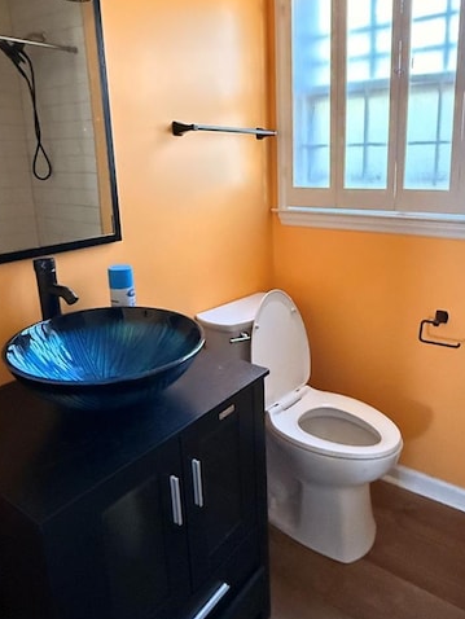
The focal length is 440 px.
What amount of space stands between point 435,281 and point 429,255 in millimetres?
104

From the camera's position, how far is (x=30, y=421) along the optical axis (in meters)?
1.10

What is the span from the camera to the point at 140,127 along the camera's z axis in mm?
1420

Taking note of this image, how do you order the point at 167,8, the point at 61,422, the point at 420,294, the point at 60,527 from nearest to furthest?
the point at 60,527 < the point at 61,422 < the point at 167,8 < the point at 420,294

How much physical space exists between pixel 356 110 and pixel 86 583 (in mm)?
1687

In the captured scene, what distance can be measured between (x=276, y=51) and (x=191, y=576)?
1881 mm

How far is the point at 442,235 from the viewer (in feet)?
5.15

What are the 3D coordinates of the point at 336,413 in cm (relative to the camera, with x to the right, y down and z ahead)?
(42, 39, 176)

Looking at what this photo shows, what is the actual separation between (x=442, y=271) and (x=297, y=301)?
0.70 m

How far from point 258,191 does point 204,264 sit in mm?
460

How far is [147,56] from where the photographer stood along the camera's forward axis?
1382mm

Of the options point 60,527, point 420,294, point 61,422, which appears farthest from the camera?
point 420,294

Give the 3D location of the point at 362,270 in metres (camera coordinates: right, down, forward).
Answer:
(0.56, -0.18, 1.82)

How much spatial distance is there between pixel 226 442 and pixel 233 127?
3.84ft

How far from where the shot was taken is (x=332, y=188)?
1.82m

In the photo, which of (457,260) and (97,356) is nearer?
(97,356)

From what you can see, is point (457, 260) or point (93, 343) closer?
point (93, 343)

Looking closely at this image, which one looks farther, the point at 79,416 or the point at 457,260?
the point at 457,260

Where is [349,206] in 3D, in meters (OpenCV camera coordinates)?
(0.50, -0.44, 1.79)

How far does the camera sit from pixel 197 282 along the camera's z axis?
5.69 feet

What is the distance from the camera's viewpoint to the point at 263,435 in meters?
1.30

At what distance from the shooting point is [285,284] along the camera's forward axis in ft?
6.93

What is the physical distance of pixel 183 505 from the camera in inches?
43.3
